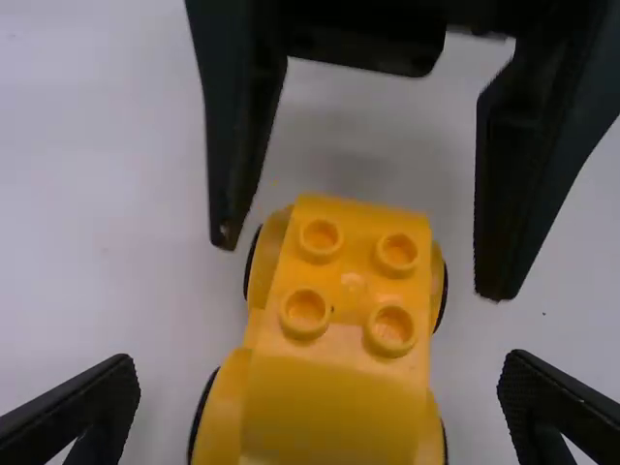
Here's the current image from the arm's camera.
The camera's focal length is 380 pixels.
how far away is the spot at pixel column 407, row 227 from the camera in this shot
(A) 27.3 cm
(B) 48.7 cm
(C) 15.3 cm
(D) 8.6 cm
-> D
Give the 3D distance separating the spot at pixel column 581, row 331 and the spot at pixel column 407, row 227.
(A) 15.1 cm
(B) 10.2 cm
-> B
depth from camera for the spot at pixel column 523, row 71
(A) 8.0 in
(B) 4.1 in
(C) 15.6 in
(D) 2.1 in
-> B
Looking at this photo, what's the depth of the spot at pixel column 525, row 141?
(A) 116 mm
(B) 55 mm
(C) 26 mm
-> A
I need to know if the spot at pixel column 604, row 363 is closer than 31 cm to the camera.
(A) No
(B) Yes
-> B
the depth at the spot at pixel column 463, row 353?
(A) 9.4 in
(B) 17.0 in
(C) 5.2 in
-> C
